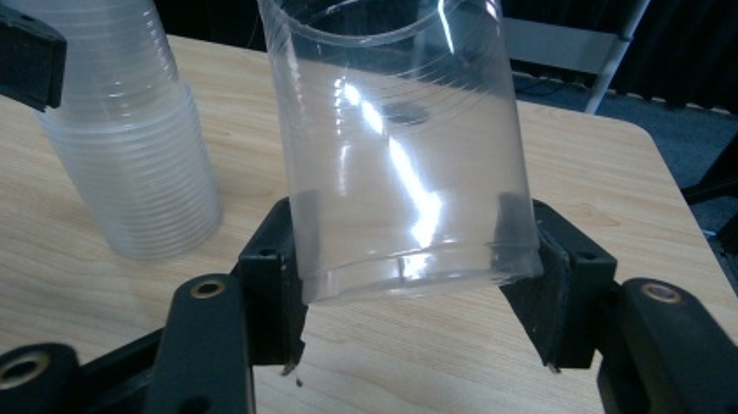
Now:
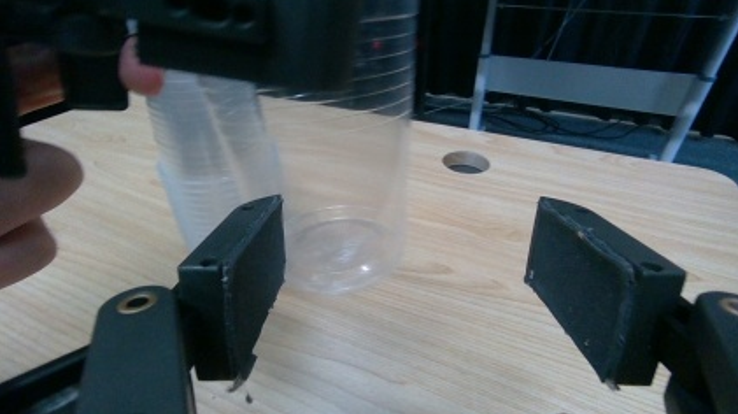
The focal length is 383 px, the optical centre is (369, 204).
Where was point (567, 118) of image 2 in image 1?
hidden
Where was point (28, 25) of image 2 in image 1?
moved
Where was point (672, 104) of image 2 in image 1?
[595, 62]
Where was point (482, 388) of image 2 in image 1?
[423, 340]
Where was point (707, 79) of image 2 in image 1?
[625, 39]
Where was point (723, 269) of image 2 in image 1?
[637, 214]
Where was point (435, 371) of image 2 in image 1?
[376, 327]
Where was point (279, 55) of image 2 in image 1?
moved
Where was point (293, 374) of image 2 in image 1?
hidden
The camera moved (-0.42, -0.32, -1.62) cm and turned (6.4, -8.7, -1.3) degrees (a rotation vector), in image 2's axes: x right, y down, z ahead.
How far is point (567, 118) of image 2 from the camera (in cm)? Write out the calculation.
Match in image 1: hidden, so can't triangulate
Estimated depth ≈ 195.8 cm
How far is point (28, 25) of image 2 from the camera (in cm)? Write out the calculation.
Match in image 1: it moved, so can't triangulate
Estimated depth ≈ 6.9 cm
